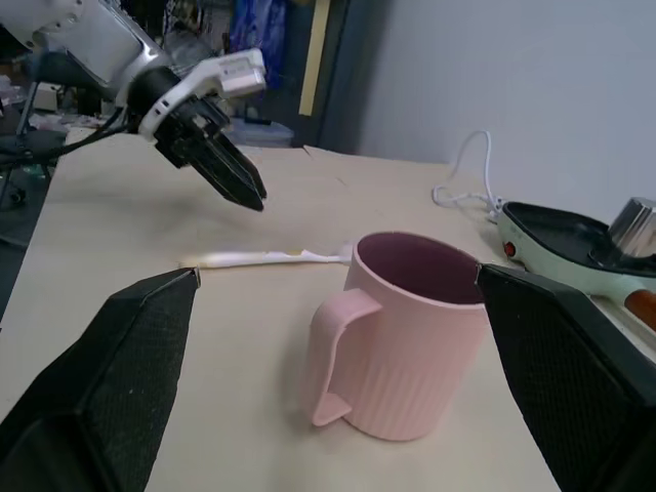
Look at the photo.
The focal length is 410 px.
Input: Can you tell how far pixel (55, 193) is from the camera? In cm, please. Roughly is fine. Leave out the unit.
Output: 41
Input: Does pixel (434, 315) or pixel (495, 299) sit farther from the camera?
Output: pixel (434, 315)
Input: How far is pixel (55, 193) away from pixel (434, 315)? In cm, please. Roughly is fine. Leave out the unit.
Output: 40
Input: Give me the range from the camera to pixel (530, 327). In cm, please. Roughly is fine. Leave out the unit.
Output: 8
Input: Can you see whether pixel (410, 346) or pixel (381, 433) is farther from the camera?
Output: pixel (381, 433)
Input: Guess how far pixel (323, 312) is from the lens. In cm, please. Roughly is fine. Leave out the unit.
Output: 19
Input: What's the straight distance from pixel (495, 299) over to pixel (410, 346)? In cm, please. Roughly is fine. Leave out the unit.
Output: 11
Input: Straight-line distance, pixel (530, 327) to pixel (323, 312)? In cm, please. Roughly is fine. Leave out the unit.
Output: 12
